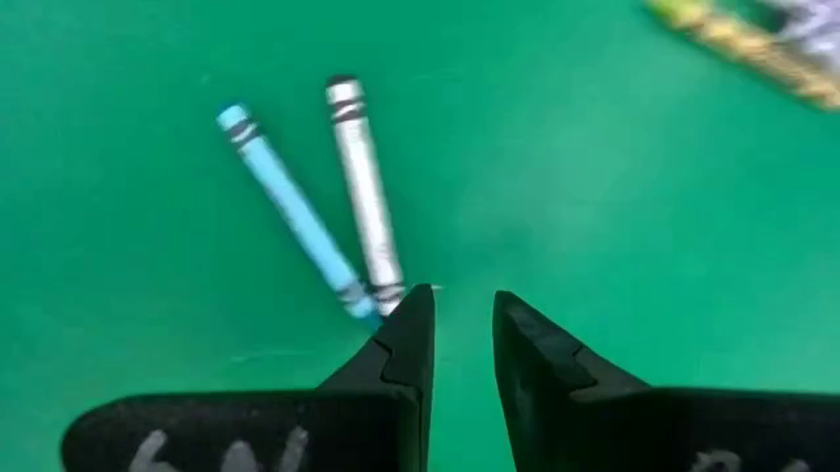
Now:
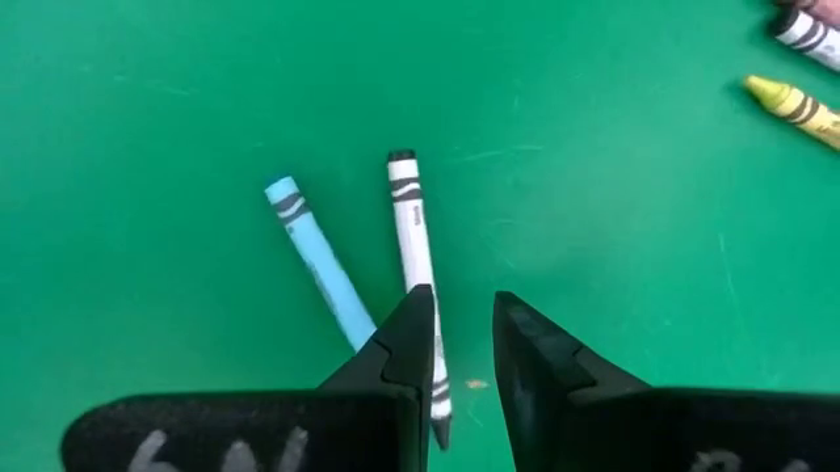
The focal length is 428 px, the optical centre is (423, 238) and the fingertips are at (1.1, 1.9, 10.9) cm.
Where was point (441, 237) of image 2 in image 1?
[385, 159]
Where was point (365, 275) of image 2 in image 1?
[316, 193]
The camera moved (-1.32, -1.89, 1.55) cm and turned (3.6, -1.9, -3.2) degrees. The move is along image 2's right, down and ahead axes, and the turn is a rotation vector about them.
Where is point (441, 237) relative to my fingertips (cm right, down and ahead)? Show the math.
In image 1: (385, 159)
Lens distortion: small
Corrected for the turn = (385, 159) rotated by (-3.6, 1.9, 3.2) degrees = (403, 185)
Shift in y = 185 - 237 = -52 px
Pixels from centre = 185 - 238 = -53 px
Depth = (focal length * move down - pixels from centre * move ahead) / shift = (428 * (-1.89) - (-53) * 1.55) / (-52) = (-808.92 - (-82.15)) / (-52) = -726.77 / (-52) = 14.0 cm
Right of the camera = (x - centre x) * depth / focal length = (441 - 423) * 14.0 / 428 = 0.6 cm
Down from the camera = (y - centre y) * depth / focal length = (237 - 238) * 14.0 / 428 = 0.0 cm
From the fingertips = (right, down, depth) - fingertips = (0.6, 0.0, 14.0) - (1.1, 1.9, 10.9) = (-0.5, -1.9, 3.1) cm
If I closed now, would that point be between the fingertips? no
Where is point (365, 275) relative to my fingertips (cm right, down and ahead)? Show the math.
In image 1: (316, 193)
Lens distortion: small
Corrected for the turn = (316, 193) rotated by (-3.6, 1.9, 3.2) degrees = (333, 215)
Shift in y = 215 - 275 = -60 px
Pixels from centre = 215 - 238 = -23 px
Depth = (focal length * move down - pixels from centre * move ahead) / shift = (428 * (-1.89) - (-23) * 1.55) / (-60) = (-808.92 - (-35.65)) / (-60) = -773.27 / (-60) = 12.9 cm
Right of the camera = (x - centre x) * depth / focal length = (365 - 423) * 12.9 / 428 = -1.7 cm
Down from the camera = (y - centre y) * depth / focal length = (275 - 238) * 12.9 / 428 = 1.1 cm
From the fingertips = (right, down, depth) - fingertips = (-1.7, 1.1, 12.9) - (1.1, 1.9, 10.9) = (-2.8, -0.8, 2.0) cm
If I closed now, would that point be between the fingertips? no
